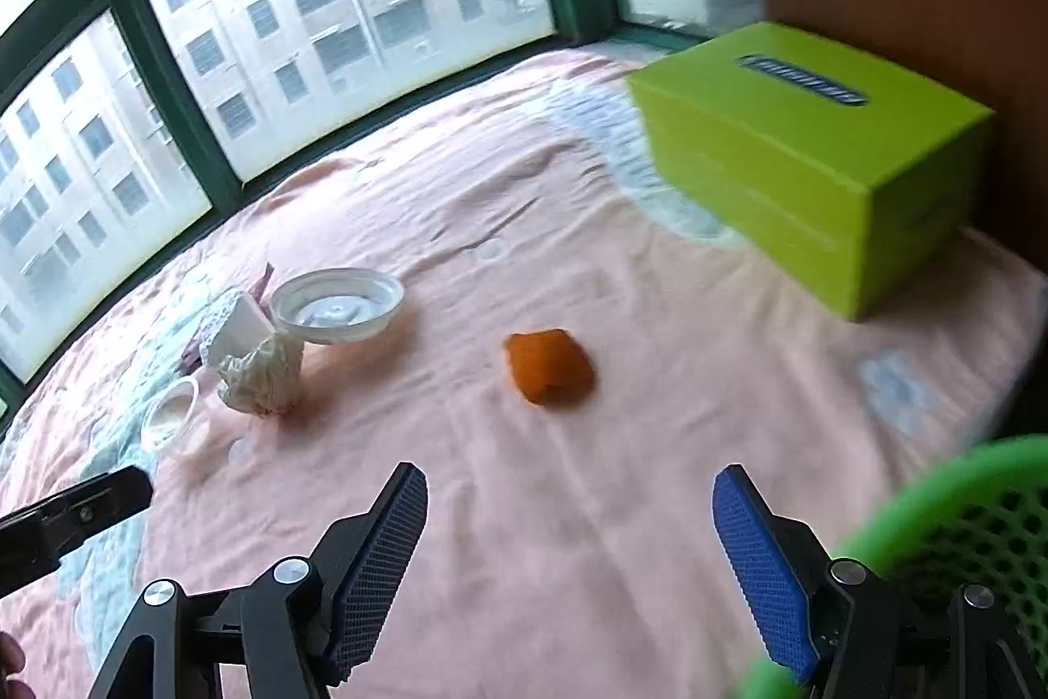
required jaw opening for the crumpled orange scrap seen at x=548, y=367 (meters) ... 0.044
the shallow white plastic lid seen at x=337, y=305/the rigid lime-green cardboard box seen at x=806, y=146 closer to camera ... rigid lime-green cardboard box
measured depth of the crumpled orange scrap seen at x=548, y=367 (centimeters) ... 24.4
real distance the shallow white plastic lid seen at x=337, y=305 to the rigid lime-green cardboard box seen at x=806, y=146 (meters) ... 0.307
